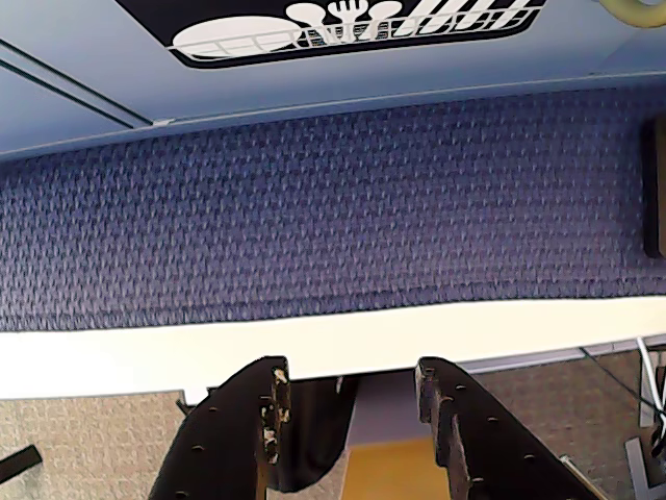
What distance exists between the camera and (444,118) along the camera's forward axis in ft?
1.270

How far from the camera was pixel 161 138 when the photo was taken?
39.4cm

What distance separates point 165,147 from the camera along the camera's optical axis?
1.291ft

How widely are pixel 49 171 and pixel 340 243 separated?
0.590ft

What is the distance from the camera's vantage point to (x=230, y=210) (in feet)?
1.295

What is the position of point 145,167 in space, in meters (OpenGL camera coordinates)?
(-0.124, 0.047, -0.395)

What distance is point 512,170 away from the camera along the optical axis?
0.388 metres

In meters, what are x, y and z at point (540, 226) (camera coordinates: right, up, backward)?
(0.106, 0.012, -0.390)

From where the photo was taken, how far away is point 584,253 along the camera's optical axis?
0.392m

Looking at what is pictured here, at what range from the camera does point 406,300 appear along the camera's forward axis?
15.71 inches

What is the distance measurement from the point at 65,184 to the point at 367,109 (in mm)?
185

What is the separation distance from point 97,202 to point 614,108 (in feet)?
1.008

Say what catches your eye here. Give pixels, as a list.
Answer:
- blue mat (333, 209)

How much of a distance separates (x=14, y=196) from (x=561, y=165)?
1.067 feet

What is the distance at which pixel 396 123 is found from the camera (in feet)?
1.274
